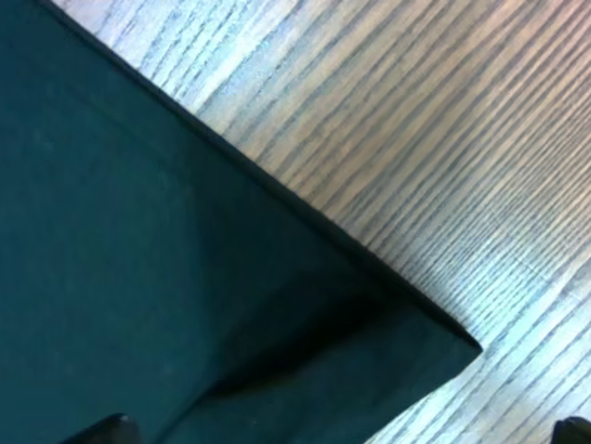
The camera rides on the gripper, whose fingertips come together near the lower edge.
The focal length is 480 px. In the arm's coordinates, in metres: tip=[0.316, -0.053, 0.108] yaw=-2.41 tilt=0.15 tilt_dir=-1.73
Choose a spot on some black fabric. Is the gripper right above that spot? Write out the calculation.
Black fabric: at (113, 279)
Where the gripper would land: (314, 258)
Error right in the image ≈ -0.084 m
Error up in the image ≈ -0.008 m
Image right, in the arm's axes = (cos(yaw), sin(yaw)) = (cos(-2.41), sin(-2.41)) = (-0.744, -0.668)
Image up, in the arm's axes = (-sin(yaw), cos(yaw)) = (0.668, -0.744)
Move = error right * image right + error up * image up = -0.084 * (-0.744, -0.668) + (-0.008) * (0.668, -0.744) = (0.057, 0.062) m
New position = tip + move = (0.316, -0.053) + (0.057, 0.062) = (0.373, 0.009) m
Length of the move = sqrt(0.057^2 + 0.062^2) = 0.084 m
Lined up (within 0.02 m)? 0.084 >= 0.02, so no
